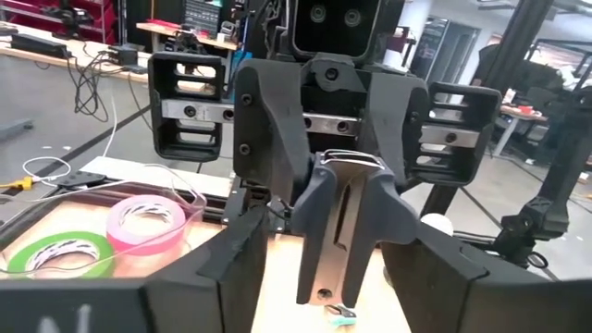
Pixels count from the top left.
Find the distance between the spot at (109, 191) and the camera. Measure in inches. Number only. 23.3
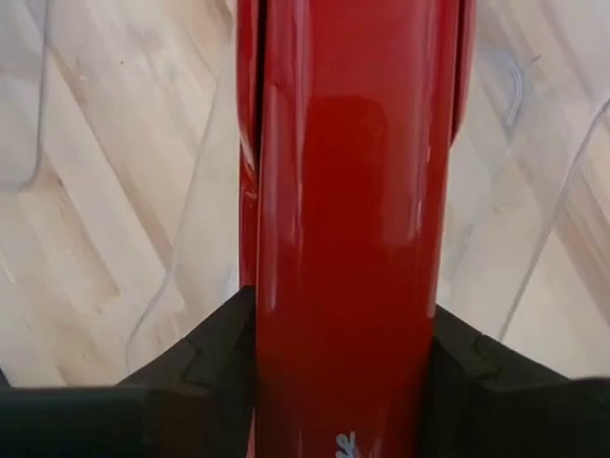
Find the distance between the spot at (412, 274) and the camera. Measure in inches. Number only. 2.6
